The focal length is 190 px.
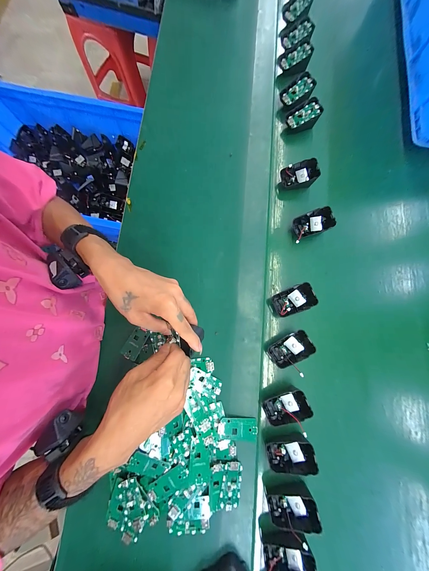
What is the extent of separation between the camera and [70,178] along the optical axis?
660 millimetres

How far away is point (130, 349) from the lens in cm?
34.7

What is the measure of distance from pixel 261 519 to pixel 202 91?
33.85 inches

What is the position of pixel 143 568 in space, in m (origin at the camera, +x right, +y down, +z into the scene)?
(-0.111, 0.445, 0.304)

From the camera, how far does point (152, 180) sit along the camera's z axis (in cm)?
44.0

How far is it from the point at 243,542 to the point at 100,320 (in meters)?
0.410

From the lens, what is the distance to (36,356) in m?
0.221

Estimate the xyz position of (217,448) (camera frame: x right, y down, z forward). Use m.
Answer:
(0.005, 0.260, 0.309)

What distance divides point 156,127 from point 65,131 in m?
0.478

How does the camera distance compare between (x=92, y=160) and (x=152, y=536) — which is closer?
(x=152, y=536)

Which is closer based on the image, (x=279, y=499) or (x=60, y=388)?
(x=60, y=388)

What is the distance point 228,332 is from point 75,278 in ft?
0.825

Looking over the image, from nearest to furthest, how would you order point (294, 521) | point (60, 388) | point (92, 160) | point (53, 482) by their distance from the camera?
1. point (53, 482)
2. point (60, 388)
3. point (294, 521)
4. point (92, 160)

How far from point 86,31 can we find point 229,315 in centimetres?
151.6

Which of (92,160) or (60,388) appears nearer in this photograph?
(60,388)

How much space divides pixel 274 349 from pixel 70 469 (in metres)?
0.304

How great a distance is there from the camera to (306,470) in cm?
28.8

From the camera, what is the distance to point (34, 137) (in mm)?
691

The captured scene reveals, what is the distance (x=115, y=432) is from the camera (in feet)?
0.683

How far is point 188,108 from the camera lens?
0.466 metres

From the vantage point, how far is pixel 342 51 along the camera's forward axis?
0.430 m

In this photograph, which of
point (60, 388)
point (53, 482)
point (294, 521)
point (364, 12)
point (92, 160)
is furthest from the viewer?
point (92, 160)

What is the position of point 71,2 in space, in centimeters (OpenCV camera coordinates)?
(-58.4, -115.9, 79.3)
